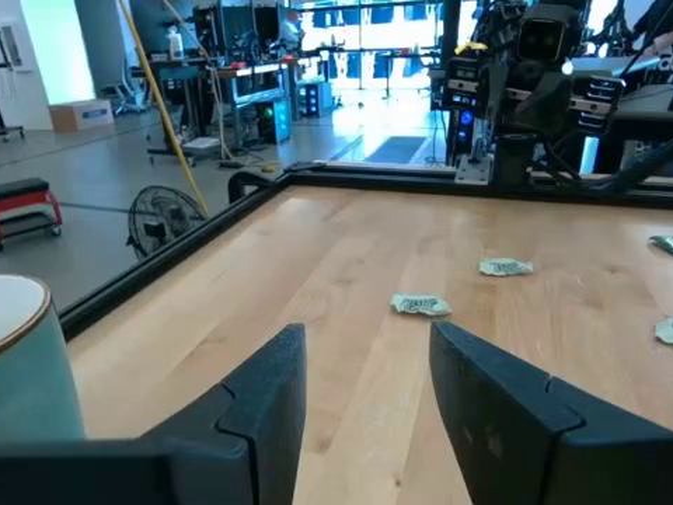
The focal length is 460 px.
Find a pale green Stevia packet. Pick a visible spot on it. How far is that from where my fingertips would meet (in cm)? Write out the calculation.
Where the fingertips would meet: at (365, 336), depth: about 11.0 cm
Pale green Stevia packet: at (411, 303), depth: about 41.5 cm
Forward = object depth - fingertip depth = 41.5 - 11.0 = 30.5 cm
Right of the fingertips: about 7.0 cm
Down from the fingertips: about 2.3 cm
Total distance = sqrt(forward^2 + right^2 + down^2) = sqrt(30.5^2 + 7.0^2 + 2.3^2) = 31.4 cm
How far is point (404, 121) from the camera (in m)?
4.514
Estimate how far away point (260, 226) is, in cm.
61.0
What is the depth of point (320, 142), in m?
4.024
